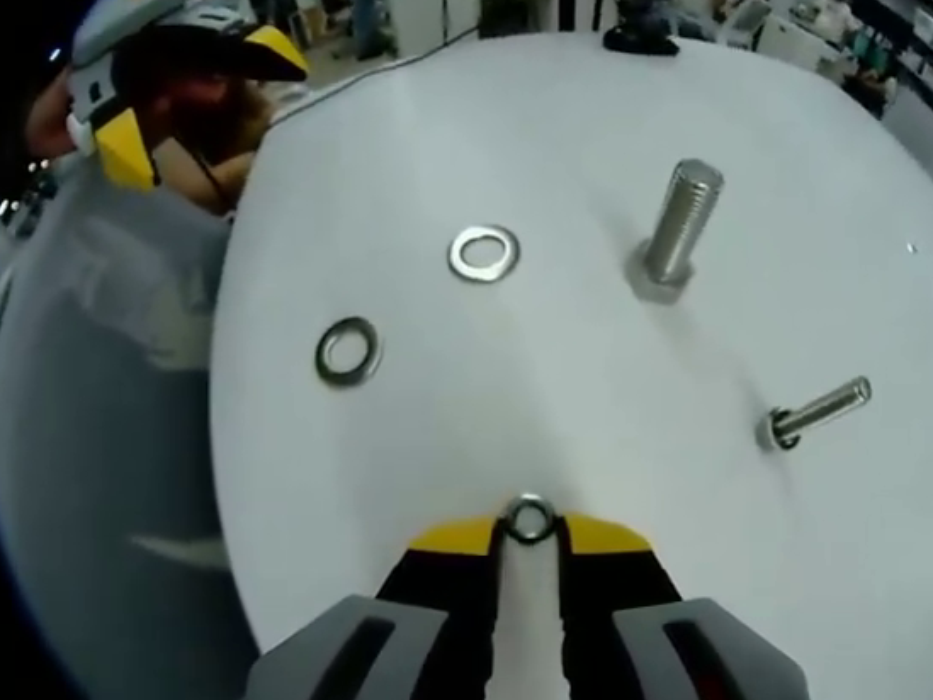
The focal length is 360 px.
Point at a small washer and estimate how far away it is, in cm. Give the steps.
Location: (495, 270)
Edges: (449, 254), (519, 254)
Apparent size = 519 − 449 = 70 px
Actual size ≈ 3.5 cm
Depth = focal length × actual size ÷ apparent size = 360 × 3.5 ÷ 70 = 18.0 cm
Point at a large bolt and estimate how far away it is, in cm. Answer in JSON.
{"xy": [658, 270], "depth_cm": 14.7}
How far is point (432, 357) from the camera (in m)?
0.153
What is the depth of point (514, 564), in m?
0.117
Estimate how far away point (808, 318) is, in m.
0.153
